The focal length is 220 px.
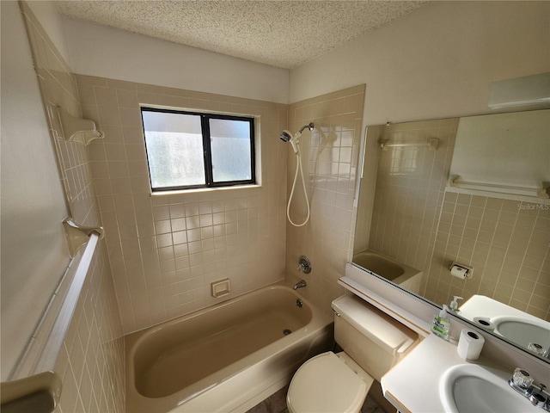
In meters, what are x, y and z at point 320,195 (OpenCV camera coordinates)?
(0.38, -0.09, 1.81)

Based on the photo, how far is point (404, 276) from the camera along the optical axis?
4.55 feet

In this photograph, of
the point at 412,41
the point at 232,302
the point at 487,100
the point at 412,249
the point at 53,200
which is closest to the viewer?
the point at 53,200

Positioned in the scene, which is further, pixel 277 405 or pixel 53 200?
pixel 277 405

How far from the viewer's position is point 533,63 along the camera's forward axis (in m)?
0.82

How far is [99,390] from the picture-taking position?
837 millimetres

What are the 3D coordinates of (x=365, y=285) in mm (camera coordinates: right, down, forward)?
(643, 558, 1528)

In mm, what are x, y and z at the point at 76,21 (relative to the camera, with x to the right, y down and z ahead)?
(-1119, -1041, 1212)

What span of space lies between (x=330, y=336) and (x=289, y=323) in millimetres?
468

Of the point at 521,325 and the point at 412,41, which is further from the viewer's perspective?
the point at 412,41

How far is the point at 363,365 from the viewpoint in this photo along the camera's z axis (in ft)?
4.62

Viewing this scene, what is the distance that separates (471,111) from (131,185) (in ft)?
6.53

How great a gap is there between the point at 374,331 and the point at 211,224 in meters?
1.41

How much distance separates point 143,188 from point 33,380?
1490 mm

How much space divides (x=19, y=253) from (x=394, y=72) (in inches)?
64.9

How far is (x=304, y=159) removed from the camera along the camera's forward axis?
191 cm

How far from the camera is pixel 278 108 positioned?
1.96 metres

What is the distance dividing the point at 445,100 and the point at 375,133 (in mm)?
380

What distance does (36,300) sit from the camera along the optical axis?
47 centimetres

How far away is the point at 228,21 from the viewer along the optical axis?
1214 mm

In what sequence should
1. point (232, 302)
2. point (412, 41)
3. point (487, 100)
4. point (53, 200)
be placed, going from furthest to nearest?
point (232, 302) → point (412, 41) → point (487, 100) → point (53, 200)

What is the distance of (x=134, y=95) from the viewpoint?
4.66ft

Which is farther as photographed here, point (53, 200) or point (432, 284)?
point (432, 284)
